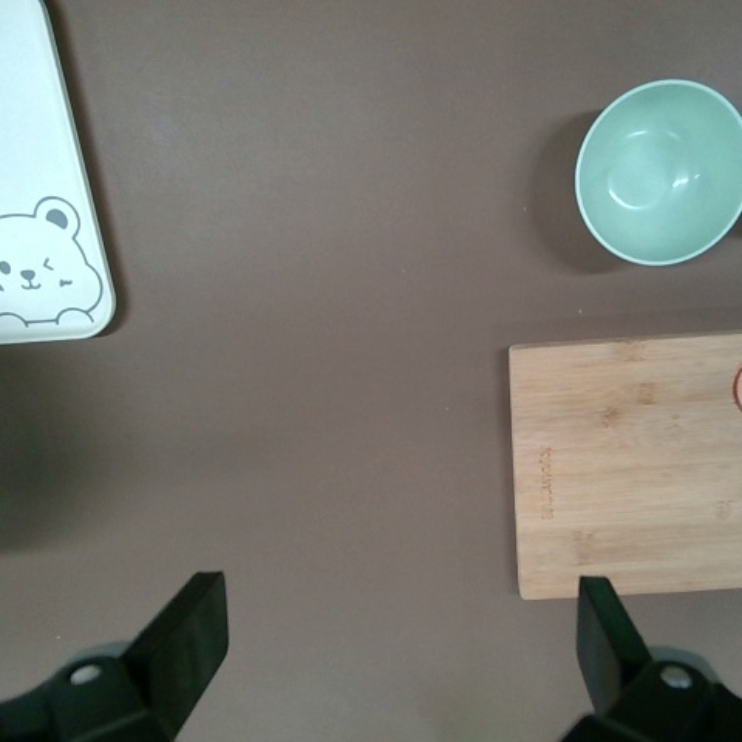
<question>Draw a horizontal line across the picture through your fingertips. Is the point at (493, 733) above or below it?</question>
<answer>Below</answer>
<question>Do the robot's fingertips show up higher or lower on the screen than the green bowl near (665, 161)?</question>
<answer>Lower</answer>
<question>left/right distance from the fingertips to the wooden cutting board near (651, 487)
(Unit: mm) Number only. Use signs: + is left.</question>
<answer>-190</answer>
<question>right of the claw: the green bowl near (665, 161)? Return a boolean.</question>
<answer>True</answer>
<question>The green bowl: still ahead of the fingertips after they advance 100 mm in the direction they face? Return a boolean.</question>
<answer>True</answer>
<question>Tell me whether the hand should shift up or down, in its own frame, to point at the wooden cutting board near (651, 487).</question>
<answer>down</answer>
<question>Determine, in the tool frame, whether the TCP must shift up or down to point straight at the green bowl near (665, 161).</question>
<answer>up</answer>
